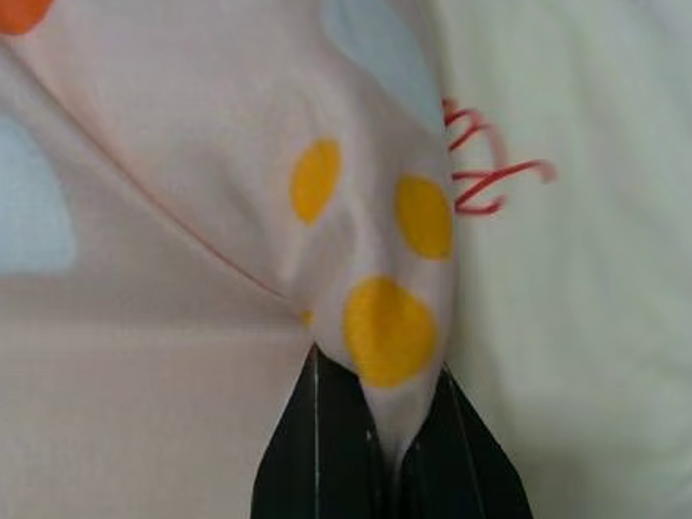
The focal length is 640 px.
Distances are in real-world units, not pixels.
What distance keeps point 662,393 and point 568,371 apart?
0.035 m

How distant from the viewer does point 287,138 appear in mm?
93

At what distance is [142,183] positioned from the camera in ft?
0.364

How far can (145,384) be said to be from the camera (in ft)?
0.373

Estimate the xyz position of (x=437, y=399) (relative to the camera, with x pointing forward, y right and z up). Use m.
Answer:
(0.077, 0.011, -0.017)

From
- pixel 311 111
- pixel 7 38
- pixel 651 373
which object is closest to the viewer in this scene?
pixel 311 111

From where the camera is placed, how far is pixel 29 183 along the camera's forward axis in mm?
113

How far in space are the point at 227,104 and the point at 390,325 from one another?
0.156ft

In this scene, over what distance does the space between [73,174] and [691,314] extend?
235 mm

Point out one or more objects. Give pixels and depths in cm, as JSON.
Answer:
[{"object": "pillow", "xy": [205, 197], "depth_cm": 10.6}]

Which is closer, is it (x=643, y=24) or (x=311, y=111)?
(x=311, y=111)

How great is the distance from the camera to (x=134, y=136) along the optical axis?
0.109m

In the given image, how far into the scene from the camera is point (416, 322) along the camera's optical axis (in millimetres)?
79

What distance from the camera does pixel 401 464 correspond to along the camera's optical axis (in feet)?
0.243

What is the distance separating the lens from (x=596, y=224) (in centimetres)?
27.1

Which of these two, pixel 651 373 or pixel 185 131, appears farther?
pixel 651 373

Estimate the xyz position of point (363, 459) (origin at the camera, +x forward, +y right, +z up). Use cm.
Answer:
(7.2, 0.2, -2.3)

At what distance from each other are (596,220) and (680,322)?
0.170 feet
